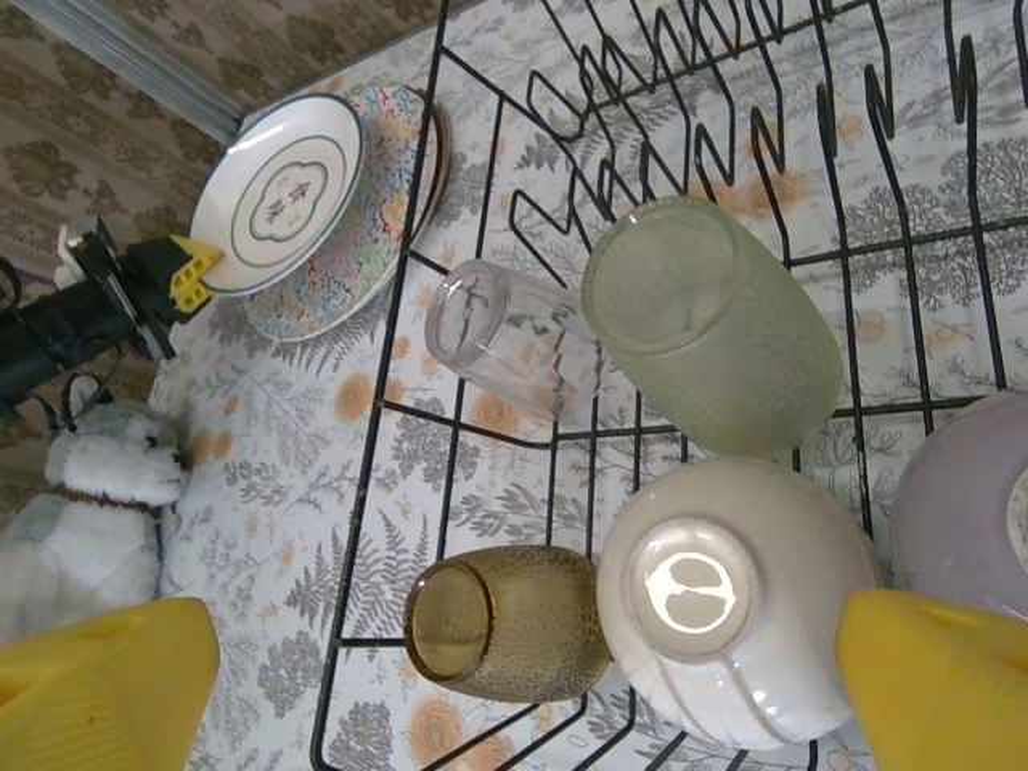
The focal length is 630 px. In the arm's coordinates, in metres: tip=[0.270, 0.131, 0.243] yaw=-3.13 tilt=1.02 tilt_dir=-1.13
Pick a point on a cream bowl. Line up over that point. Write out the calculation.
Cream bowl: pixel (723, 603)
Spot straight below the gripper: (776, 649)
Gap right in the image ≈ -0.014 m
Gap up in the image ≈ 0.015 m
Image right, in the arm's axes = (cos(yaw), sin(yaw)) = (cos(-3.13), sin(-3.13)) = (-1.000, -0.012)
Image up, in the arm's axes = (-sin(yaw), cos(yaw)) = (0.012, -1.000)
Move = gap right × image right + gap up × image up = -0.014 × (-1.000, -0.012) + 0.015 × (0.012, -1.000) = (0.014, -0.015) m
Target = tip + move = (0.270, 0.131) + (0.014, -0.015) = (0.284, 0.116) m
Length of the move = √(0.014² + (-0.015)²) = 0.021 m
Lined up before the move (within 0.02 m)? 0.021 ≥ 0.02, so no
